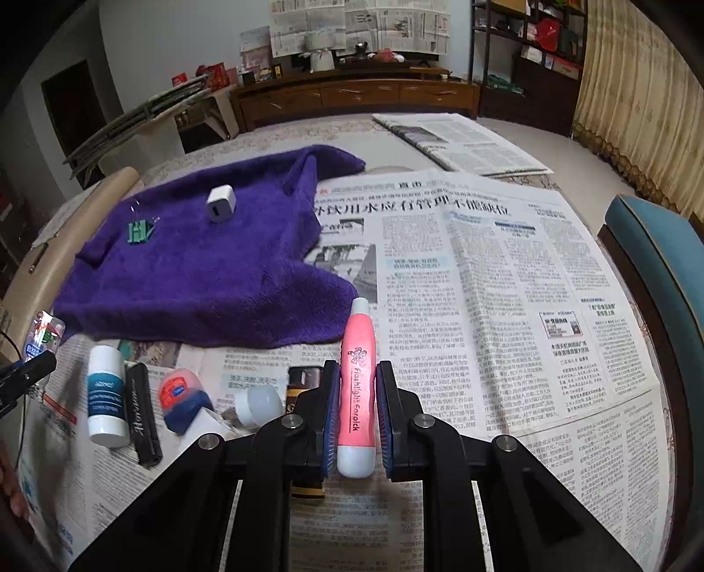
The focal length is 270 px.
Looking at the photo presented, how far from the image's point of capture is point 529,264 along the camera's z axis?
196 millimetres

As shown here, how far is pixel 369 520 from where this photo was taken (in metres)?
0.11

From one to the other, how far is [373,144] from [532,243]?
257 millimetres

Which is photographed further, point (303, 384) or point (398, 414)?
point (303, 384)

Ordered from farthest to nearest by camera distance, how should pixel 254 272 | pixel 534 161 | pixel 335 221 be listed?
pixel 534 161, pixel 335 221, pixel 254 272

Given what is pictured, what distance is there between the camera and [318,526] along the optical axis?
4.16 inches

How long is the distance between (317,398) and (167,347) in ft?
0.52

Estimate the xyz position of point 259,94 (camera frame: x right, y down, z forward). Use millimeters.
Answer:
(-703, -1492, 1450)

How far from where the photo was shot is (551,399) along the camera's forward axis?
130mm

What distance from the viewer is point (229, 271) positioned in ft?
0.68

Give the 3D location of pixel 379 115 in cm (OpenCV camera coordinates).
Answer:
(4.1, -34.2, 41.5)

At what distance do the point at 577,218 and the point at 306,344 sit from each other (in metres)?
0.33

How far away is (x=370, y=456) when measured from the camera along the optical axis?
0.10 metres

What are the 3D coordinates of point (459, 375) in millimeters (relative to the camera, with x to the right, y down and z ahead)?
(61, 45, 151)

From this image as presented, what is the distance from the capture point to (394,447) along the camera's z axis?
0.07m

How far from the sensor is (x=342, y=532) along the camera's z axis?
0.338 feet

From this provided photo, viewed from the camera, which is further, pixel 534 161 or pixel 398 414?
pixel 534 161

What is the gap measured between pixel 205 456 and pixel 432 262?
19.1 cm

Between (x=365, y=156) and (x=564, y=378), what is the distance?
1.078 ft

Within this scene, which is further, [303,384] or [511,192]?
[511,192]

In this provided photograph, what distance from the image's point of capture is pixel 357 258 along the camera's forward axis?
8.27 inches

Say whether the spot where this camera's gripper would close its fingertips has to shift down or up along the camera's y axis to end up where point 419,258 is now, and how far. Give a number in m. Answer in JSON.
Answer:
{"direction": "up", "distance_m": 0.070}

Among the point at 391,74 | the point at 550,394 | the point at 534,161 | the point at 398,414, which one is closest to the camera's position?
the point at 398,414

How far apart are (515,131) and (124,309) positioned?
2.31 m

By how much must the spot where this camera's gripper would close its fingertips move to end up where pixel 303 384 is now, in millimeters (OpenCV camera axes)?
(-31, 10, 15)

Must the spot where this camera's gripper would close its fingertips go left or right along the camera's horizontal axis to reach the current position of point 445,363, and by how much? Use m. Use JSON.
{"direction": "right", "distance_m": 0.053}

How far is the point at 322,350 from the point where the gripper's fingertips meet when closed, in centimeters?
4.5
